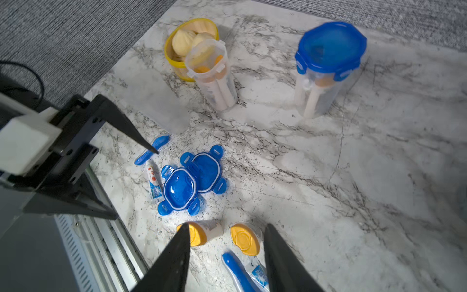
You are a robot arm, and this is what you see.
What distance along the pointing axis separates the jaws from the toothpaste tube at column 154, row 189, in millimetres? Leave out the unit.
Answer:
225
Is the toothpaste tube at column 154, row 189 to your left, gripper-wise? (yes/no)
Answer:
yes
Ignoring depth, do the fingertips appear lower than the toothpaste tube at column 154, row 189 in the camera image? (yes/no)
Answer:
yes
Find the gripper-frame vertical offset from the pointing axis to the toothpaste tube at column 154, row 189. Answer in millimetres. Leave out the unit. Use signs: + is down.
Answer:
170
